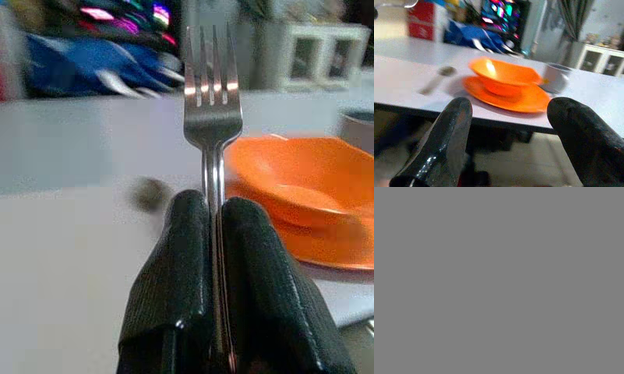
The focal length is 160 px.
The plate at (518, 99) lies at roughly 35.5cm from the camera.
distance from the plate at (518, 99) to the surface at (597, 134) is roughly 29.2cm
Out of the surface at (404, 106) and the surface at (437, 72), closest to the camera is the surface at (404, 106).
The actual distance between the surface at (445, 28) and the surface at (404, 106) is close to 82.4cm.
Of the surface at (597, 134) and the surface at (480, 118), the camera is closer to the surface at (597, 134).
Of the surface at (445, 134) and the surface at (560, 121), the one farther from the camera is the surface at (560, 121).
